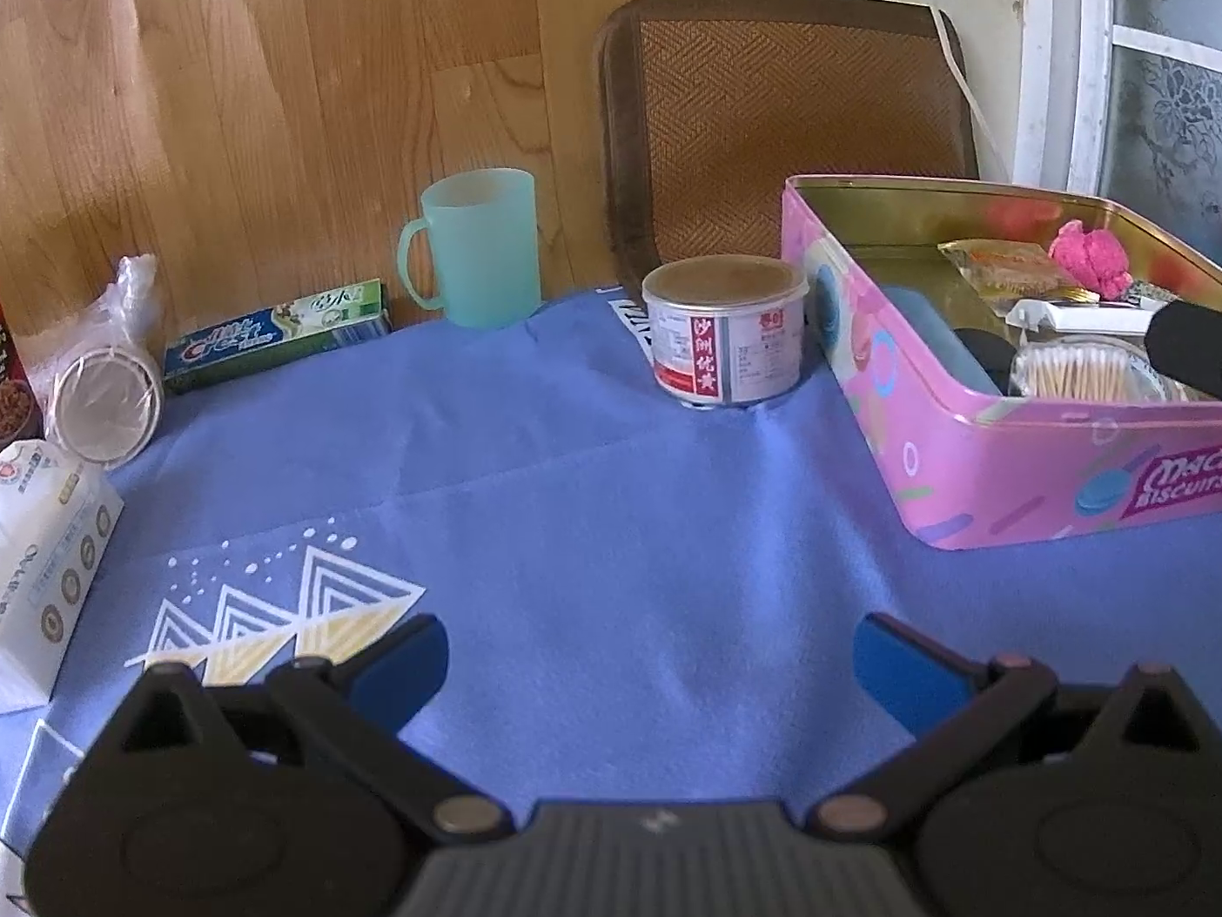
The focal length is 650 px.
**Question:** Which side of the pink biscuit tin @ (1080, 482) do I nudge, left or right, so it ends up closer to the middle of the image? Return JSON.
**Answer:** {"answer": "right"}

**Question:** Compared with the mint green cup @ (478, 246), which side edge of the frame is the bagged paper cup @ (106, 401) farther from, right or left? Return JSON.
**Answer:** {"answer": "right"}

